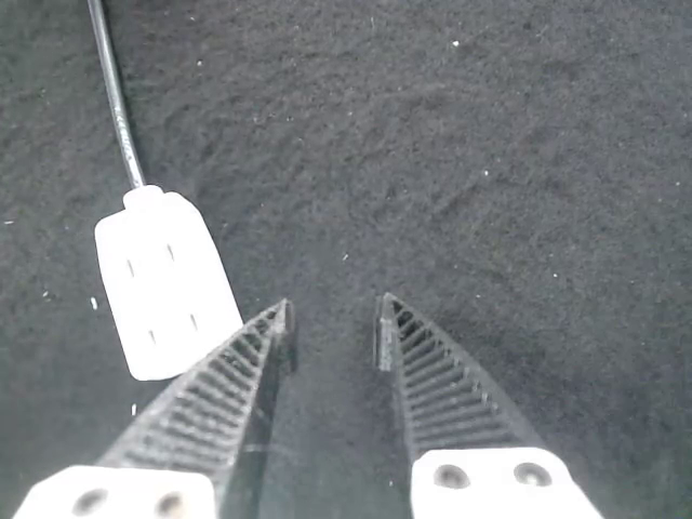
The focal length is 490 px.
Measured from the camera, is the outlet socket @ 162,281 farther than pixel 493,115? No
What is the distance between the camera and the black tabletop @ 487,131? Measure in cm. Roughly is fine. 16 cm
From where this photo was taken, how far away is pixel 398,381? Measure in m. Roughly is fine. 0.10 m
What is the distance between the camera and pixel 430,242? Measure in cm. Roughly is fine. 15 cm
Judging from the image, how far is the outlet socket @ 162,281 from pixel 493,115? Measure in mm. 115 mm
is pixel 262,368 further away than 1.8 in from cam Yes
